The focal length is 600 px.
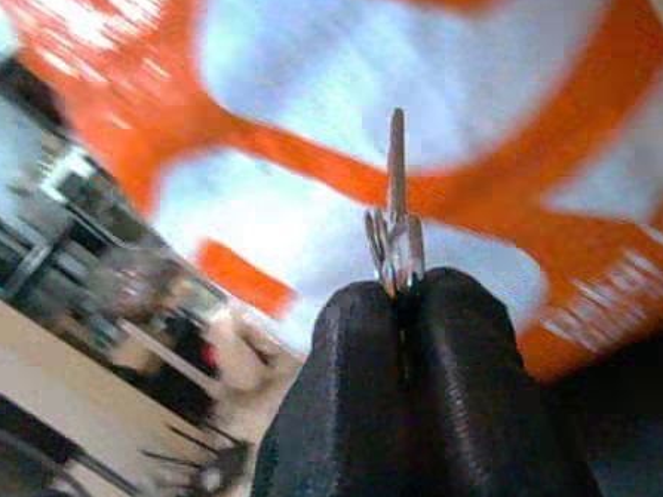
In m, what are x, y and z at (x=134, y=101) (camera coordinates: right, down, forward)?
(-0.083, -0.062, 0.254)

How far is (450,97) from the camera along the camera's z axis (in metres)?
0.203

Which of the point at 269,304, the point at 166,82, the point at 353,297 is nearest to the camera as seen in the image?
the point at 353,297

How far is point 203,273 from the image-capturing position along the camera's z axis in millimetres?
320

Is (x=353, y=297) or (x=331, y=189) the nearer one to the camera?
(x=353, y=297)

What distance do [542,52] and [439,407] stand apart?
0.161m

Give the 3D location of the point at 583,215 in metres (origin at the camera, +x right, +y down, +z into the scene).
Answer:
(0.097, -0.012, 0.225)

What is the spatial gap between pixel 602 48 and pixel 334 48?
0.089 metres

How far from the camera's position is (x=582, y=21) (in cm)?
18.8

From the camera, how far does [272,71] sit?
0.212 metres

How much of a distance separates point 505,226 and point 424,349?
16.9 centimetres

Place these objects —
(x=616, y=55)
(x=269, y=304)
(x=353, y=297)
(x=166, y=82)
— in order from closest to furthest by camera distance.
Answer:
(x=353, y=297)
(x=616, y=55)
(x=166, y=82)
(x=269, y=304)

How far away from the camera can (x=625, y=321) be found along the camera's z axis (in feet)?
0.857

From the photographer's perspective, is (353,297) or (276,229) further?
(276,229)

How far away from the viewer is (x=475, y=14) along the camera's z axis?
18.7 cm

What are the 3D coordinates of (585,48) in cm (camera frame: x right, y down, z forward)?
(8.3, -6.6, 19.2)

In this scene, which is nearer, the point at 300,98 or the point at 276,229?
the point at 300,98

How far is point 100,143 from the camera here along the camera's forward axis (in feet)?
0.940

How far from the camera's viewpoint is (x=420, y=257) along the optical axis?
0.101 metres

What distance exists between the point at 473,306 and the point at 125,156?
0.240 metres

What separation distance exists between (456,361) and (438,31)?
148 mm

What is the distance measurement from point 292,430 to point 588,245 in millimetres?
199

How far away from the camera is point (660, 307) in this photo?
25.6cm
